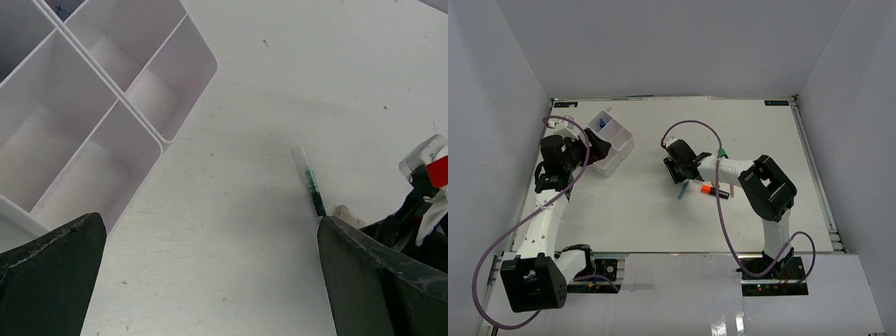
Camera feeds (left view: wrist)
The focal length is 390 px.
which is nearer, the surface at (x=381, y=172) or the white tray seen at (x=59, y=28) The white tray seen at (x=59, y=28) is nearer the lens.
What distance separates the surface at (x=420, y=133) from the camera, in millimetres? It's 577 mm away.
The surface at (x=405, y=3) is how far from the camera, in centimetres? I'd estimate 64.4 cm.
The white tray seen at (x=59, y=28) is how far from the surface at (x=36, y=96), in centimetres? About 7.9 cm.
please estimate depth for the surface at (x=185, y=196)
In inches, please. 14.4 in from the camera.
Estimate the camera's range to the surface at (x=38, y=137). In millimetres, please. Roughly 311 mm from the viewpoint.
